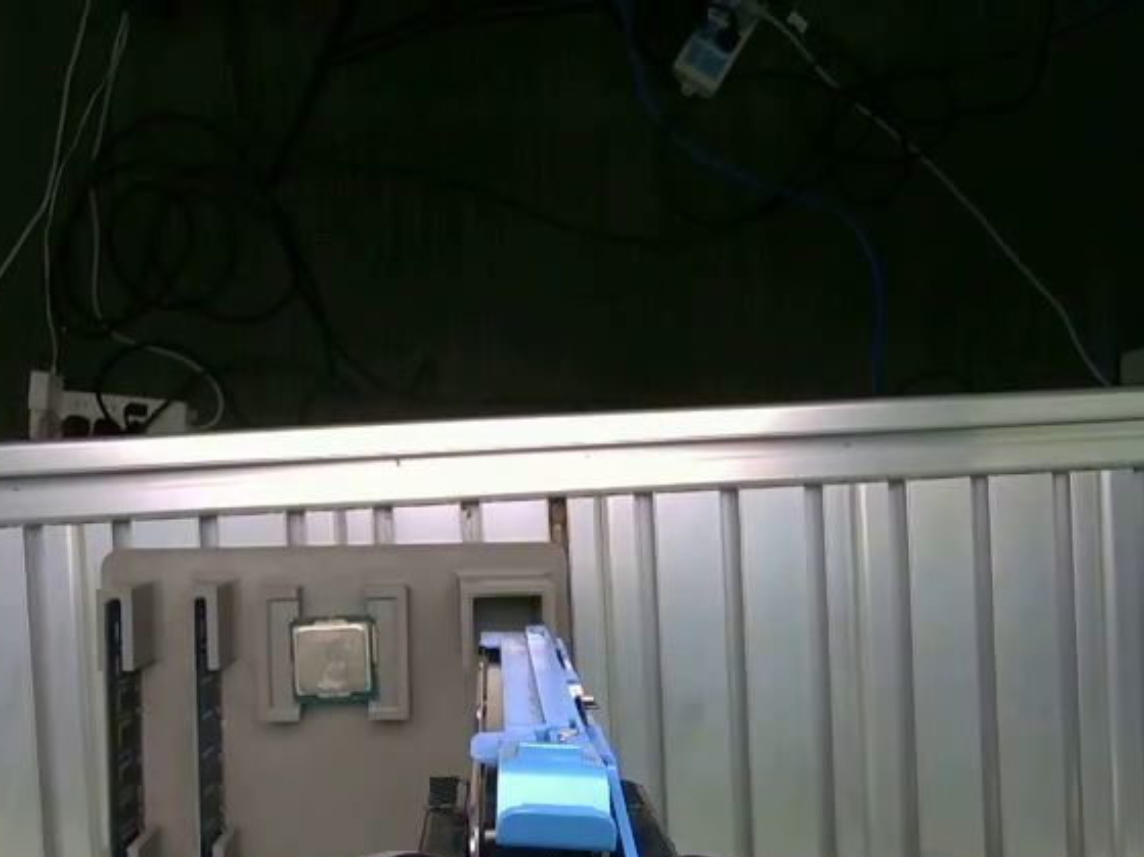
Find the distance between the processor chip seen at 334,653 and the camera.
350 mm.
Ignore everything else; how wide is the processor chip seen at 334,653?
34 mm.
